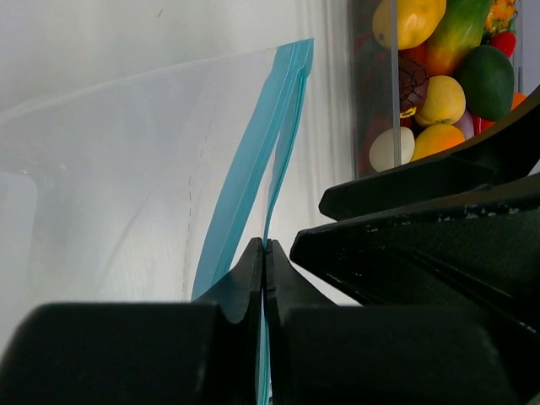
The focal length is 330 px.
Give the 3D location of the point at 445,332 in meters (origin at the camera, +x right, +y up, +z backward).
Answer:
(0.017, -0.012, -0.032)

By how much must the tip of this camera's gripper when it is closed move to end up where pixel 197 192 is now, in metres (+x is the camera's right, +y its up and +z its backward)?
(-0.070, 0.032, -0.172)

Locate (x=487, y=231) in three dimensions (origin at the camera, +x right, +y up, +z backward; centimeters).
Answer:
(5.9, -0.7, -8.9)

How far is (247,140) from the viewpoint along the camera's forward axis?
347mm

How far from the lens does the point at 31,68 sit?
242mm

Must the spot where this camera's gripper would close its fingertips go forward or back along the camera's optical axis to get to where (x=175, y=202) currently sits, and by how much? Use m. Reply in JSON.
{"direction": "forward", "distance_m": 0.160}

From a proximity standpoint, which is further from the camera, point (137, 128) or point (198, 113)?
point (198, 113)

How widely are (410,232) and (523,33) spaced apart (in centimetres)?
57.6

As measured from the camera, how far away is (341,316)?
0.033 meters

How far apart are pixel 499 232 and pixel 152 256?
0.274m

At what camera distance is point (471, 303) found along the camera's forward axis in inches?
3.86

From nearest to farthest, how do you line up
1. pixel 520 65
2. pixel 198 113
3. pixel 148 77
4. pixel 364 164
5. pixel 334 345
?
1. pixel 334 345
2. pixel 148 77
3. pixel 198 113
4. pixel 364 164
5. pixel 520 65

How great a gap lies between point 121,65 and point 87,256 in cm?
16.2

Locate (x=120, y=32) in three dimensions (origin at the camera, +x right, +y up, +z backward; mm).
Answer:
(-127, 146, -274)

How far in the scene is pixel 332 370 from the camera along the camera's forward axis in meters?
0.029

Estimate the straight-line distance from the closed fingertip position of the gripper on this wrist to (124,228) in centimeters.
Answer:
18.4

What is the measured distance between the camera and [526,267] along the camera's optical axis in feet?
0.292

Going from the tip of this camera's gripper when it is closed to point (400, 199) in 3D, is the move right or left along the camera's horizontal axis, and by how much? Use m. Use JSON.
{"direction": "right", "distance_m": 0.065}

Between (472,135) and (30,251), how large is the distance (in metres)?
0.497

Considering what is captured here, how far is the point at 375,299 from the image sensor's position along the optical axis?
110 millimetres

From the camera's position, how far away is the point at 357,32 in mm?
411

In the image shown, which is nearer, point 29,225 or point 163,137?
point 29,225

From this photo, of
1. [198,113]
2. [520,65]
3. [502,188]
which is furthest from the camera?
[520,65]

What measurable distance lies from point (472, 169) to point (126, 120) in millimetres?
259

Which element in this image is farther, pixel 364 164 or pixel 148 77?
pixel 364 164

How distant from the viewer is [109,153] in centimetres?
27.4

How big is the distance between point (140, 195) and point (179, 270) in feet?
0.264
